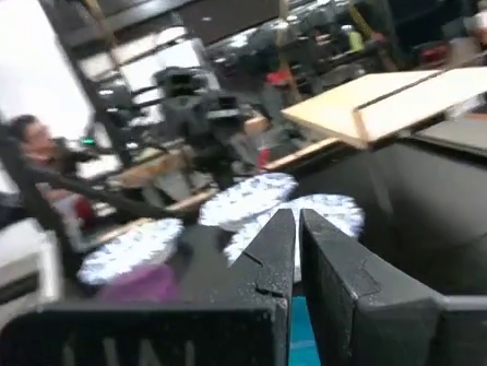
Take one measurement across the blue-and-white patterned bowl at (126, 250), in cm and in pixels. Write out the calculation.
Real size: about 18.3 cm
Opposite edges: (80, 269), (180, 232)
Size in pixels = sqrt((180 - 80)^2 + (269 - 232)^2) = 107 px
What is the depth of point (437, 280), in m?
0.331
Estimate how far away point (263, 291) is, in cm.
6.1
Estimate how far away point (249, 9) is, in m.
4.178
